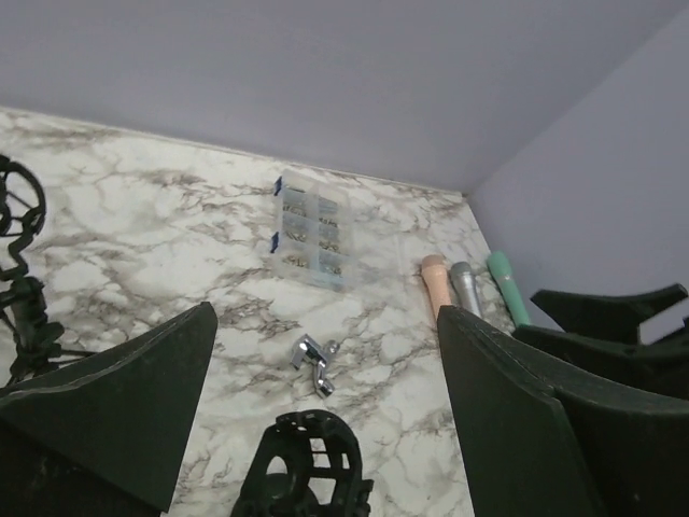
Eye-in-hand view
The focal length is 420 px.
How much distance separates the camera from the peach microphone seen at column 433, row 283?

The peach microphone seen at column 433, row 283 sits about 79.4 centimetres away.

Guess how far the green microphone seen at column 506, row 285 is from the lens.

The camera is 92.6 centimetres from the green microphone seen at column 506, row 285.

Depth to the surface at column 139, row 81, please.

Depth: 58.9 centimetres.

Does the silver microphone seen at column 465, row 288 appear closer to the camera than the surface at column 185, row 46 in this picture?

No.

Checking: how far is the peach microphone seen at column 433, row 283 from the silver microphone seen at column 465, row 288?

It comes to 8.2 centimetres.

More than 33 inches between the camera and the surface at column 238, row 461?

No.

